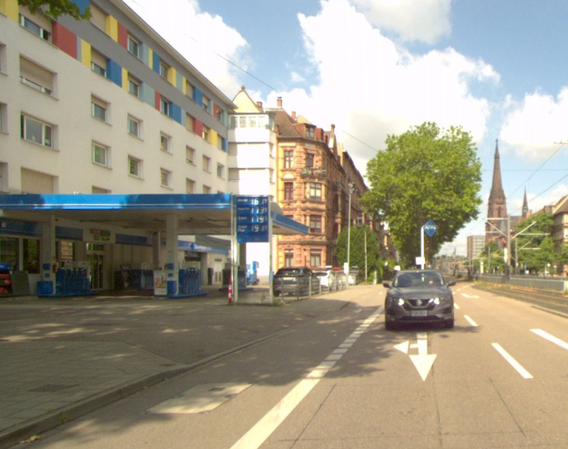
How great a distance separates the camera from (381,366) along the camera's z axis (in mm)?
7953

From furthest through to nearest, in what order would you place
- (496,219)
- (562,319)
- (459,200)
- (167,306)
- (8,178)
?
1. (459,200)
2. (496,219)
3. (8,178)
4. (167,306)
5. (562,319)

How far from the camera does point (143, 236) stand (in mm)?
37921

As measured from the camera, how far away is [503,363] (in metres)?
7.33

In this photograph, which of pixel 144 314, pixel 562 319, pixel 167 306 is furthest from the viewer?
pixel 167 306

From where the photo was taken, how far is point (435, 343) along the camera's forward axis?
995 centimetres

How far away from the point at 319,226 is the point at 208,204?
98.0 ft

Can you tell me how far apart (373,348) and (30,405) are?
19.0ft

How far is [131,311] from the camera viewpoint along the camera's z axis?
19925mm

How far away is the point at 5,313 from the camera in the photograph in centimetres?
2086

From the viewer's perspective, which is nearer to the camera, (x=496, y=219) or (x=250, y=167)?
(x=496, y=219)

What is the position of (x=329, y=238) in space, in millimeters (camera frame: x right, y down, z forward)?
(5926, 1658, 57210)

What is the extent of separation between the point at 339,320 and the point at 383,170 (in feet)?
139

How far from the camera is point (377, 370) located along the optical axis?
7.73m

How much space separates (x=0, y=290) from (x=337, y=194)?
39882mm

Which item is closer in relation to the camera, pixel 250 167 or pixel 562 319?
pixel 562 319

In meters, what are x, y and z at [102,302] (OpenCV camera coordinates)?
(-8.02, 3.84, 25.41)

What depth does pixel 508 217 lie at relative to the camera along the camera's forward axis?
42303 millimetres

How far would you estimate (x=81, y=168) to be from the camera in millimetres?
32376

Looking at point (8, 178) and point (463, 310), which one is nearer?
point (463, 310)

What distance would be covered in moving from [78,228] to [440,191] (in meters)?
36.9

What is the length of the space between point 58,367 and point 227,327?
5.46 m

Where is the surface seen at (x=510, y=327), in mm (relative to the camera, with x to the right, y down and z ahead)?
(6063, 2725, 11407)
